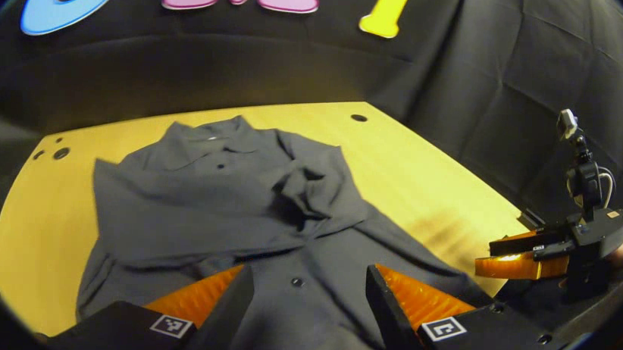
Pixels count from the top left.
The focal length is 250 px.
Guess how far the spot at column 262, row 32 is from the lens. 0.477 metres
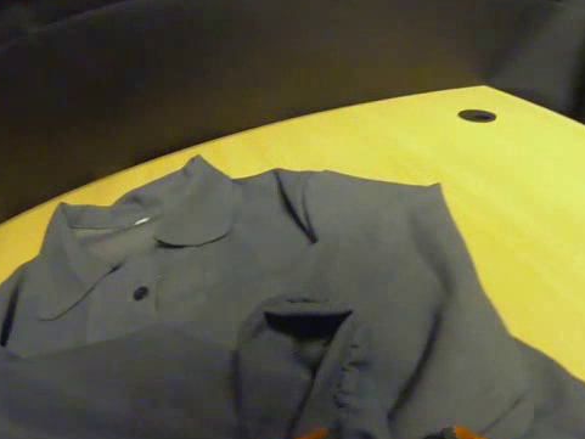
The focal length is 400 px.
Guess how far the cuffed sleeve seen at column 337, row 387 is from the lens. 0.163 metres
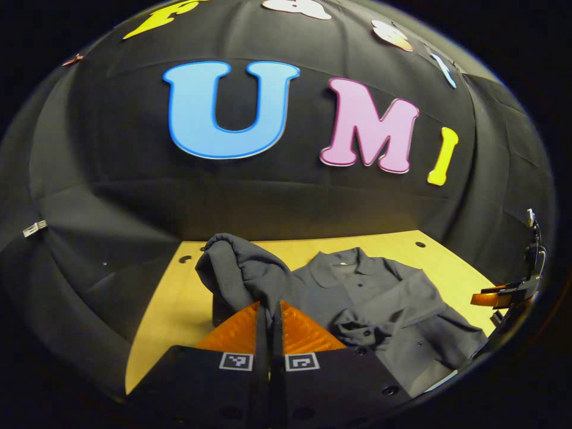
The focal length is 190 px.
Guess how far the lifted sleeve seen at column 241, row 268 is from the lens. 0.152 metres
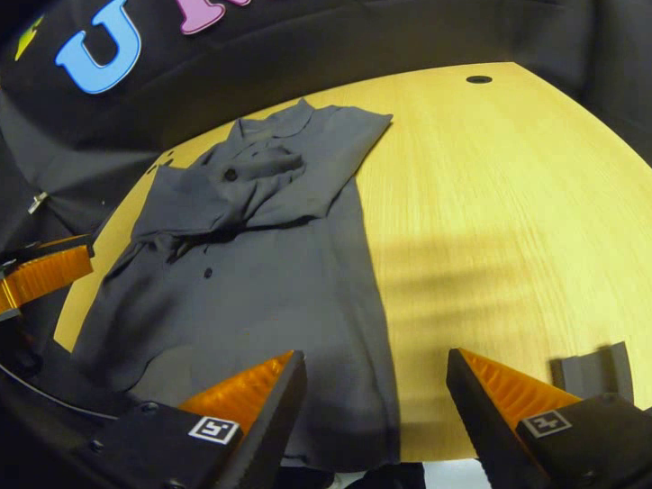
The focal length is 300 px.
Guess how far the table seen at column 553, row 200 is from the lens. 0.218 metres
